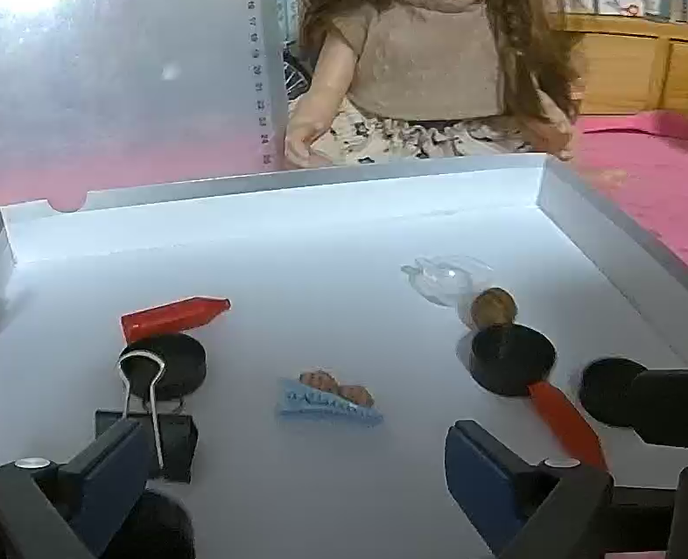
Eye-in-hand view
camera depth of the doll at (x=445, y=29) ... 362 millimeters.
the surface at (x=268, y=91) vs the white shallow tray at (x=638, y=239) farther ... The surface at (x=268, y=91).
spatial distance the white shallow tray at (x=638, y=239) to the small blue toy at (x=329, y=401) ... 167 millimeters.
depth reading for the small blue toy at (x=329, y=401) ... 227 millimeters.
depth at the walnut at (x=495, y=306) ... 265 millimeters.
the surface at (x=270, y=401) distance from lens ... 235 millimeters.
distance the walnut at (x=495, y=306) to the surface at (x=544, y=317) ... 32 millimeters.
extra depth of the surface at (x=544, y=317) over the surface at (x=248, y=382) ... 39 millimeters.
